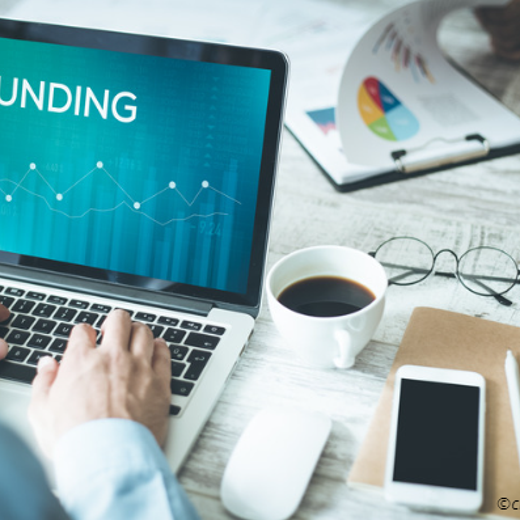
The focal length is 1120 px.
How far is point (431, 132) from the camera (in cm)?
122.5
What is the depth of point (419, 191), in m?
1.165
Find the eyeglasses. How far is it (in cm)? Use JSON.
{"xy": [466, 271], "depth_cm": 104.9}
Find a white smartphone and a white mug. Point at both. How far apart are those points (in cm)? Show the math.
White smartphone: at (436, 440), depth ≈ 85.3 cm
White mug: at (328, 329), depth ≈ 88.8 cm
Offset across the image ≈ 11.6 cm
Depth offset = 88.8 − 85.3 = 3.5 cm
Straight-line distance = √(offset across the image² + depth offset²) = √(11.6² + 3.5²) = 12.1 cm
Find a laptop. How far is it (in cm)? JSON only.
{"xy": [102, 198], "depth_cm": 100.7}
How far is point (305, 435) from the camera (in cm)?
87.0
